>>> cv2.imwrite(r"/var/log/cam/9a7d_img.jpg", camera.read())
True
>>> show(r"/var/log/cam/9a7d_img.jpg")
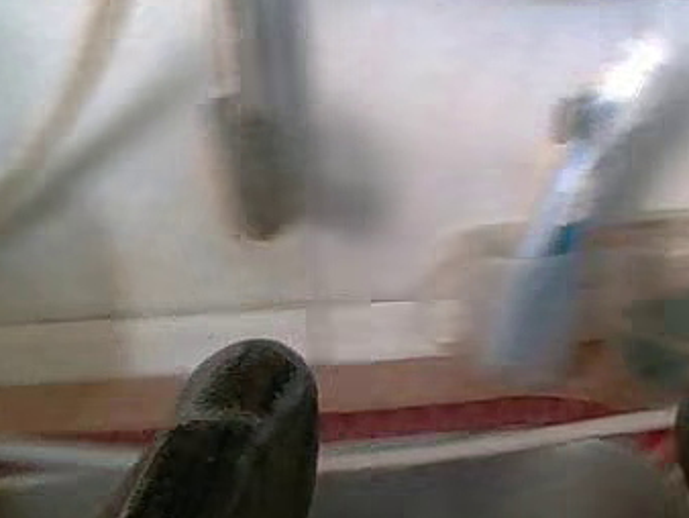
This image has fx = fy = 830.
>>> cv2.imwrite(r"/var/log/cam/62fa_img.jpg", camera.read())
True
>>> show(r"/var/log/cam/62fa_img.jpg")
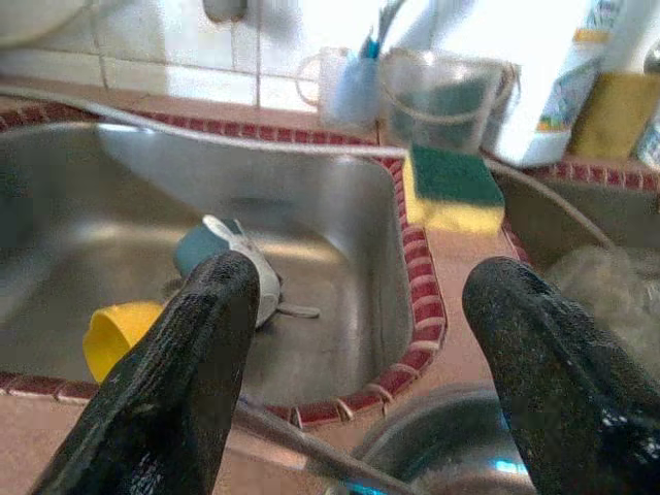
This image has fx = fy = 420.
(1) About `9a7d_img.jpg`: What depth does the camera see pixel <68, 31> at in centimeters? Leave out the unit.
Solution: 43.0
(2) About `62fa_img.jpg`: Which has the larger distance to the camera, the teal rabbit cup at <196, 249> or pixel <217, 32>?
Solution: pixel <217, 32>
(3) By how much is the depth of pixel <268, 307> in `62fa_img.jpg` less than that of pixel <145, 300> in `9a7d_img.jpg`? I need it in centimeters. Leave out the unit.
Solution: 7.1
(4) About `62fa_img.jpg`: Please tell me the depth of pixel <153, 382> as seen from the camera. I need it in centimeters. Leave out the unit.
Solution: 6.0
